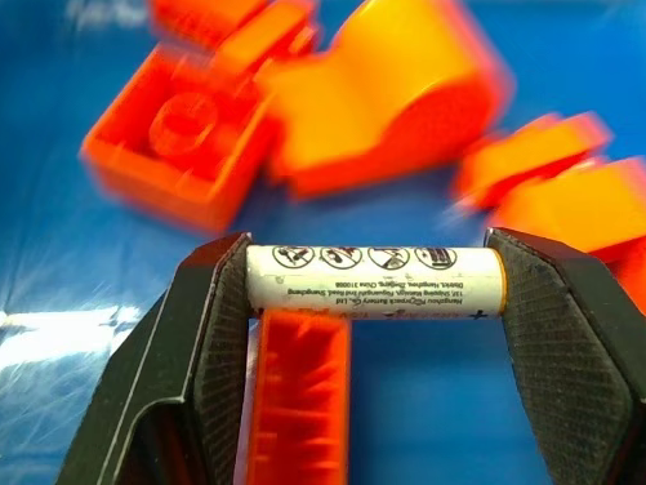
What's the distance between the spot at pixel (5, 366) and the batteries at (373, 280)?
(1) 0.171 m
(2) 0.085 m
2
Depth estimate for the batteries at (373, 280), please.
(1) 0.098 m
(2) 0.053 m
1
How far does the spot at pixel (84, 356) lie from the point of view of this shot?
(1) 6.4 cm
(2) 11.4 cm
2
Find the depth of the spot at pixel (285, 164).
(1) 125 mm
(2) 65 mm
1
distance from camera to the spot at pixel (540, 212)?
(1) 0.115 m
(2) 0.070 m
1
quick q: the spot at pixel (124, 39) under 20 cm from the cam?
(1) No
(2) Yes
2
